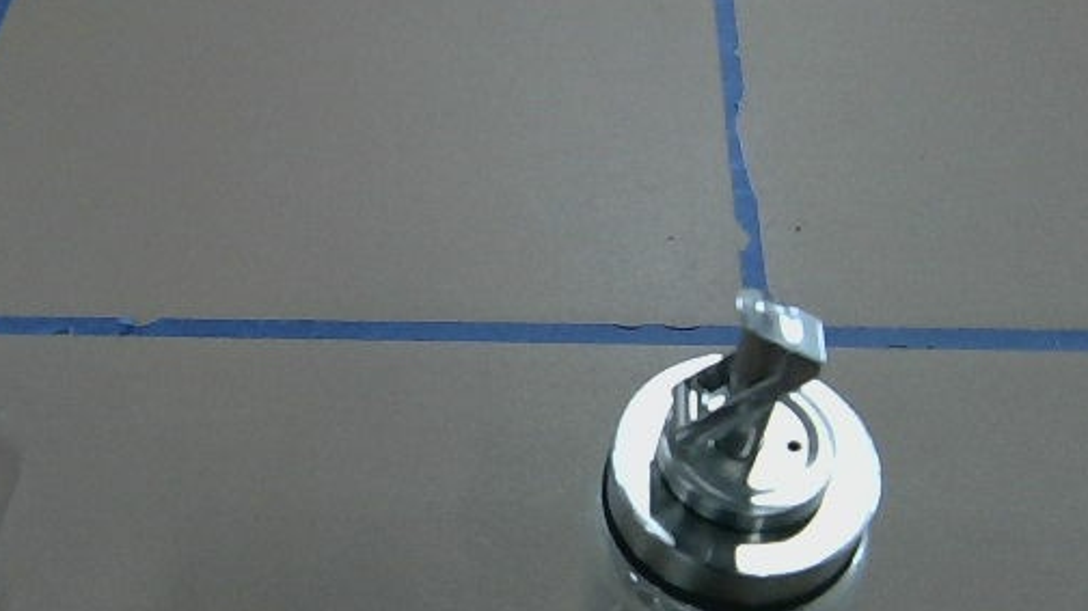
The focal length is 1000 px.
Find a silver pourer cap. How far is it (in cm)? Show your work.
Position in the image: (741, 471)
Endpoints: (659, 373), (844, 567)
Apparent span = sqrt((844 - 659)^2 + (567 - 373)^2) = 268 px
Physical span: about 5.2 cm
Depth = focal length * physical span / apparent span = 1000 * 5.2 / 268 = 19.4 cm
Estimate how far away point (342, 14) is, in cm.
53.5
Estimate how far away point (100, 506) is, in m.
0.389
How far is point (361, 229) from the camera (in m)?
0.454
